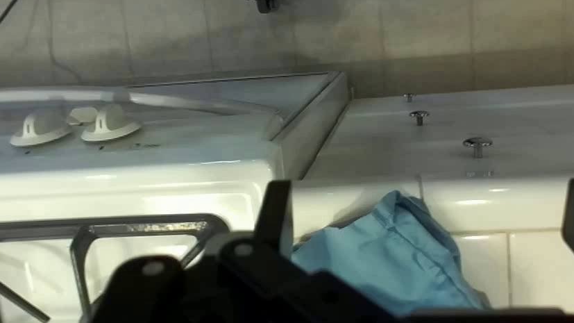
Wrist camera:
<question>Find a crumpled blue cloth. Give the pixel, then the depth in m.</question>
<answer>(371, 263), 0.420m</answer>
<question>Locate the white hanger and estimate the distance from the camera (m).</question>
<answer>I can't find the white hanger in this picture.</answer>
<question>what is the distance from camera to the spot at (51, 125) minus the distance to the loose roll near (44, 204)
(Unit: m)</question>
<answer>No loose roll in view, so I can't say.</answer>
